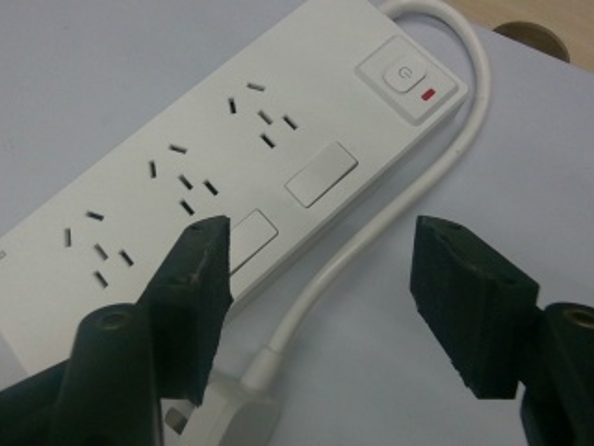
I'm trying to figure out if pixel (117, 95) or the plug seen at (234, 415) is closer to the camera. Which?
(A) the plug seen at (234, 415)
(B) pixel (117, 95)
(A)
Compute the depth of pixel (388, 233) in camera coordinates.
(A) 11.1 centimetres
(B) 18.5 centimetres
(B)
Pixel (453, 233) is less than 4 centimetres from camera, true?
(A) No
(B) Yes
(A)
